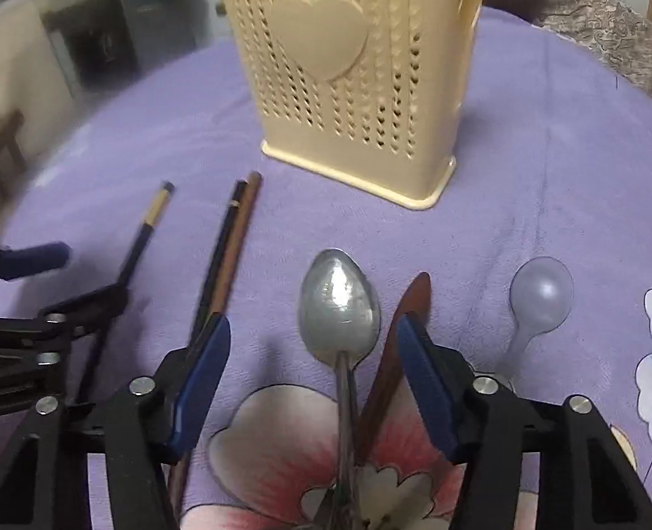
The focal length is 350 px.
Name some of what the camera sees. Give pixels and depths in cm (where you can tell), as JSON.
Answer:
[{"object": "clear plastic spoon", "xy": [538, 299]}, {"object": "brown wooden utensil", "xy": [387, 368], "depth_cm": 14.3}, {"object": "metal spoon", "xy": [341, 310], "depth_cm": 15.2}]

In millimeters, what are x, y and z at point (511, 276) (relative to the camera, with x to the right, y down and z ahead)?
(99, 8, 168)

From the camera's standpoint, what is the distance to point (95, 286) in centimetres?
18.5

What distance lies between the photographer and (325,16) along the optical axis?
0.130 metres

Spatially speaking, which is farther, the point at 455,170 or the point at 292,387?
the point at 455,170

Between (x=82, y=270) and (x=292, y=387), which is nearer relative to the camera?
(x=292, y=387)

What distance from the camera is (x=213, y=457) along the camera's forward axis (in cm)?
12.9

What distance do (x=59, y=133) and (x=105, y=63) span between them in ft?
1.003

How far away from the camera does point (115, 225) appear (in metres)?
0.215

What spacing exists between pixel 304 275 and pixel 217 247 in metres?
0.053

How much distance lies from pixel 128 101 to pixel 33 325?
13.48 inches

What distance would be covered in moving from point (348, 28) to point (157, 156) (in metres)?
0.198

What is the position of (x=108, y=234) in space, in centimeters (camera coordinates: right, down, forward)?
(-15.4, -1.8, 21.0)

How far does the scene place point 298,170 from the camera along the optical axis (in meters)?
0.230

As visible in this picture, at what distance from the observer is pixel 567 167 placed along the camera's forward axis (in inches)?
8.29

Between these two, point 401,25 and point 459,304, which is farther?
point 459,304

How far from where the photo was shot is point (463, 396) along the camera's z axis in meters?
0.078

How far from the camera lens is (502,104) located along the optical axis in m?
0.263
